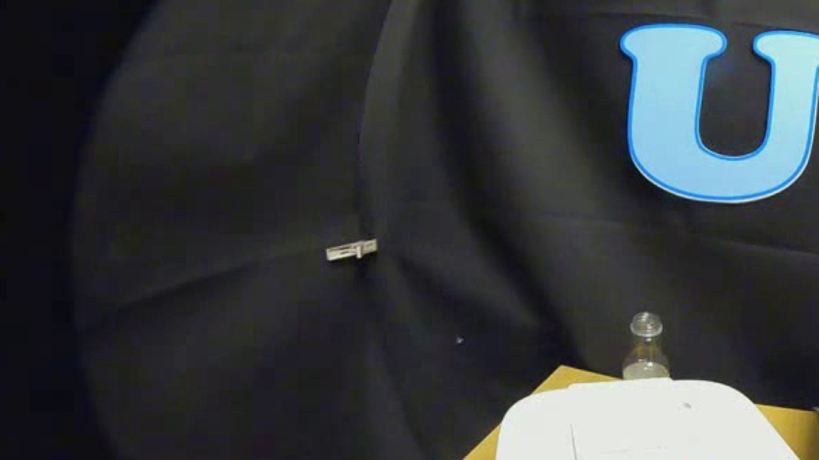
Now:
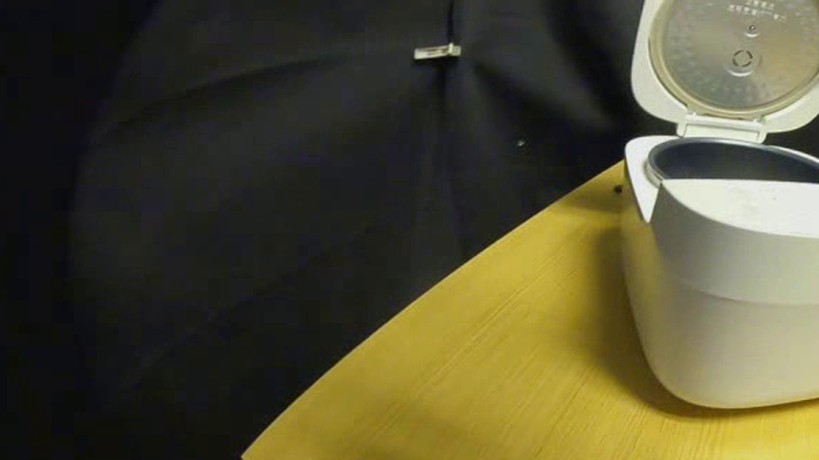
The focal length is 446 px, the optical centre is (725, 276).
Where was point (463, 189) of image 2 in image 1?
[409, 384]
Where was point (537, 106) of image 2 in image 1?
[463, 304]
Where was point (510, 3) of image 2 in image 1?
[417, 186]
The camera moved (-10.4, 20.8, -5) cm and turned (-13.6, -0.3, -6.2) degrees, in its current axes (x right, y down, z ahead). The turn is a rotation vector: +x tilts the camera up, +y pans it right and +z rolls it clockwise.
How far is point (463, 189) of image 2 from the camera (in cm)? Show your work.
Same point in image 1: (409, 384)
Lens distortion: too large to triangulate
Depth by eye ≈ 79.9 cm
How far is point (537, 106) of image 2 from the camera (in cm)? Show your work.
Same point in image 1: (463, 304)
Lens distortion: too large to triangulate
Depth by eye ≈ 74.9 cm
